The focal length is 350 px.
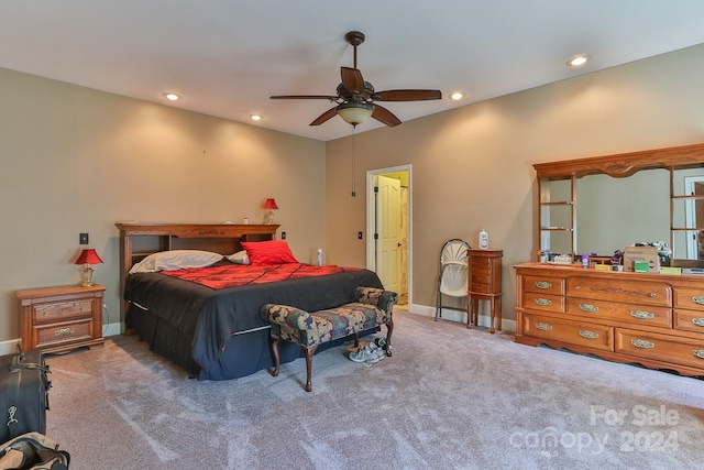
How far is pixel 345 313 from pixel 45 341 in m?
2.79

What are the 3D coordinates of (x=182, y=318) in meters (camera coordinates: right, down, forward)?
(-1.34, 0.66, 2.78)

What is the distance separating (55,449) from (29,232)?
311cm

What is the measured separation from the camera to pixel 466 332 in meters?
4.00

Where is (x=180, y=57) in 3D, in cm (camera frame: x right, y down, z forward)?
(-154, -160, 316)

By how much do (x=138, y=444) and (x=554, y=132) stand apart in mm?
4433

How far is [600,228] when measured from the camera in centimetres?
357

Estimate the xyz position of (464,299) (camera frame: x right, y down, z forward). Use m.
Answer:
(1.45, 0.84, 4.52)

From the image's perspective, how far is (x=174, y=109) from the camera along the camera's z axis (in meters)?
4.46

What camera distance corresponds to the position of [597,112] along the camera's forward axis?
3504 mm

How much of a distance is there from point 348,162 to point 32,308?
431cm

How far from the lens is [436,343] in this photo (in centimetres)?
361

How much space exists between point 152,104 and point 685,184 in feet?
18.5

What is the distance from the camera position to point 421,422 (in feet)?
6.97

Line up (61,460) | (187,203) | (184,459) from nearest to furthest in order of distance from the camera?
1. (61,460)
2. (184,459)
3. (187,203)

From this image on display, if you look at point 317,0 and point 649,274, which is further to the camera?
point 649,274

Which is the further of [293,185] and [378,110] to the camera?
[293,185]

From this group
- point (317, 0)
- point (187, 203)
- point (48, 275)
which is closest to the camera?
point (317, 0)

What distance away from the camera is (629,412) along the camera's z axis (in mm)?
2240

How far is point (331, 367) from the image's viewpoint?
300 centimetres

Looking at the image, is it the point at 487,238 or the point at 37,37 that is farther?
the point at 487,238

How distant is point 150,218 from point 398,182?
3834 millimetres

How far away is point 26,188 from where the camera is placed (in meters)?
3.49
